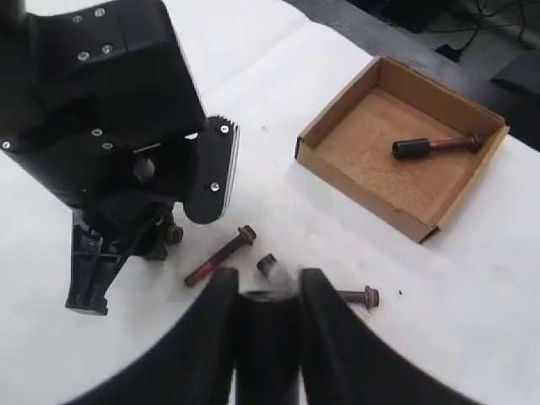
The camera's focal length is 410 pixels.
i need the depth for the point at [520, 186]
I'd say 43.6 cm.
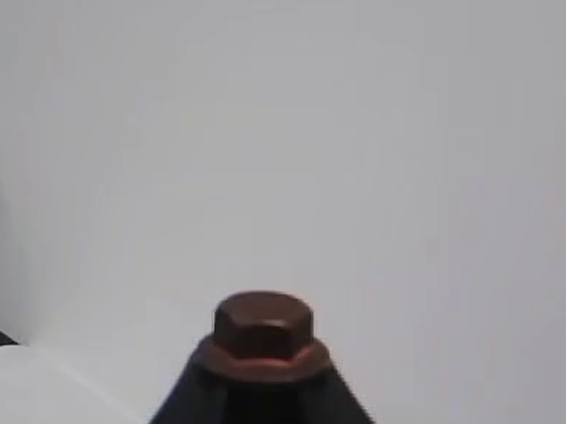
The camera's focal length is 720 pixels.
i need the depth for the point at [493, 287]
I'd say 63.2 cm.
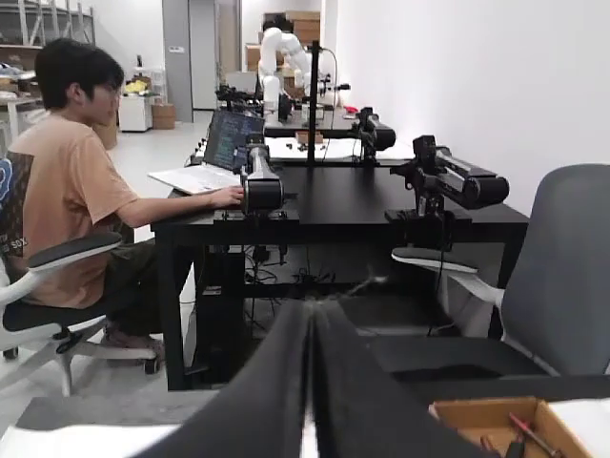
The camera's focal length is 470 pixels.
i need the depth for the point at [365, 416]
I'd say 6.9 cm.
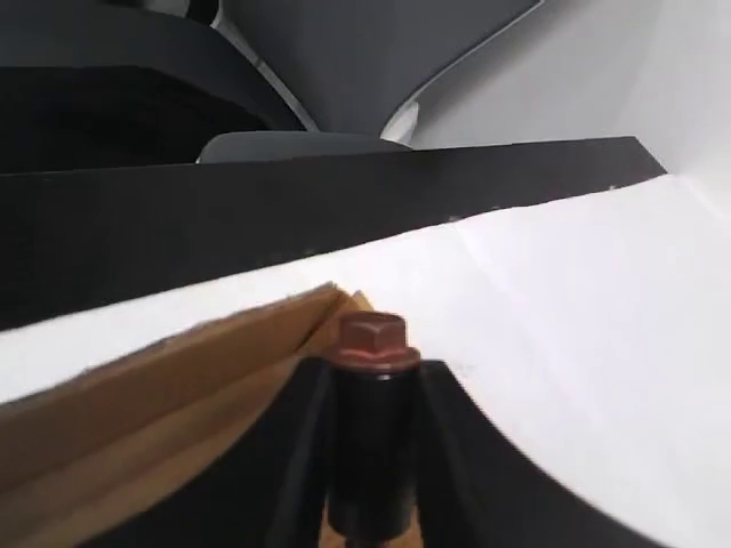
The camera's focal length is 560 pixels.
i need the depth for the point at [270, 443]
I'd say 8.2 cm.
